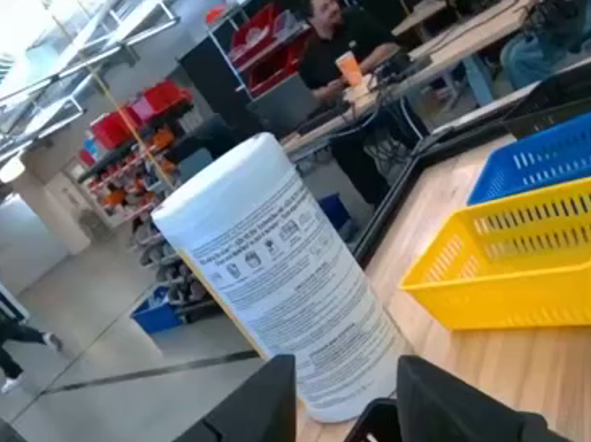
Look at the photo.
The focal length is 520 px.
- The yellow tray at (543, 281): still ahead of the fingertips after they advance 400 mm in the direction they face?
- No
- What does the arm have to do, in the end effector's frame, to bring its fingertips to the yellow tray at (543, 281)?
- Right: 142 mm, down: 51 mm and forward: 216 mm
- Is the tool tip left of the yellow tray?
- Yes
